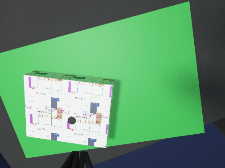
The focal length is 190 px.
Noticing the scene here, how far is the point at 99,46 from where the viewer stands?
1.479 ft

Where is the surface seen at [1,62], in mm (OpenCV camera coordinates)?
(-289, -57, 481)

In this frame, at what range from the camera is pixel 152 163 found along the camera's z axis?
155.7cm

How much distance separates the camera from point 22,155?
55.8 centimetres

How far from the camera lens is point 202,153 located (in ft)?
4.904

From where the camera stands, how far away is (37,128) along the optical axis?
18.03 inches

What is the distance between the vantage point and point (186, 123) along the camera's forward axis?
485 mm

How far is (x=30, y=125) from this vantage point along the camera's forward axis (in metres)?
0.457

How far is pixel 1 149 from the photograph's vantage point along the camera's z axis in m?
0.558

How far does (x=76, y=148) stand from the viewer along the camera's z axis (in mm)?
532
